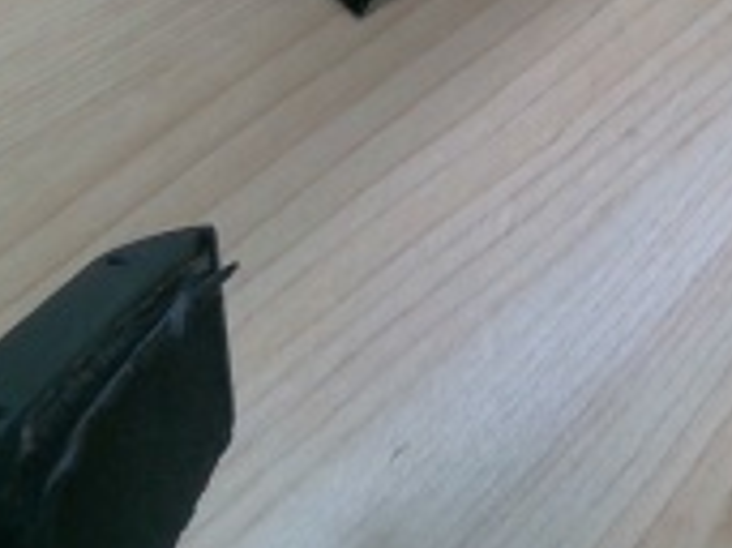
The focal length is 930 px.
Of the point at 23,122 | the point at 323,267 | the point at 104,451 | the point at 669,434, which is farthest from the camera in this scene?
the point at 23,122

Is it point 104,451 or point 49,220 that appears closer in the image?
point 104,451

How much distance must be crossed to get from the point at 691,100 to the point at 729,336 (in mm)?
53

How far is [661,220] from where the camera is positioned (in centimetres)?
17.8

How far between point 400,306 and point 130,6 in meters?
0.10

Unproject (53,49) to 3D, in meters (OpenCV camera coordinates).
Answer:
(-0.067, -0.049, 0.211)

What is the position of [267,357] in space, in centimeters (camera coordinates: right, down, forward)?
(-1.7, 1.5, 17.6)

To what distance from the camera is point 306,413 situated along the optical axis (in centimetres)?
17.1

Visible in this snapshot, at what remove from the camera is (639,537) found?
15.5 cm

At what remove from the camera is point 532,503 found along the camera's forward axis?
0.523 feet

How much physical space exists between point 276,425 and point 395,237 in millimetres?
42

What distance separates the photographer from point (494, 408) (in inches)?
6.57

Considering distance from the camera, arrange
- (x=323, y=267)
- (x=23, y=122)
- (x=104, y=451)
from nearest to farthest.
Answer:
(x=104, y=451), (x=323, y=267), (x=23, y=122)

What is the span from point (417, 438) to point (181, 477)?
0.08m

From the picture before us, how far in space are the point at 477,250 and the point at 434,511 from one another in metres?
0.05

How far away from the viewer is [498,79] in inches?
7.71

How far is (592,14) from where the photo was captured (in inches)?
7.88

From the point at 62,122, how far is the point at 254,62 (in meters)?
0.04

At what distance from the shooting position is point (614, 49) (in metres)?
0.20

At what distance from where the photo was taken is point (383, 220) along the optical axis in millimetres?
185

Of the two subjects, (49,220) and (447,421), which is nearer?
(447,421)

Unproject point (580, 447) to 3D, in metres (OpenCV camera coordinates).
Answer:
(0.038, 0.031, 0.162)
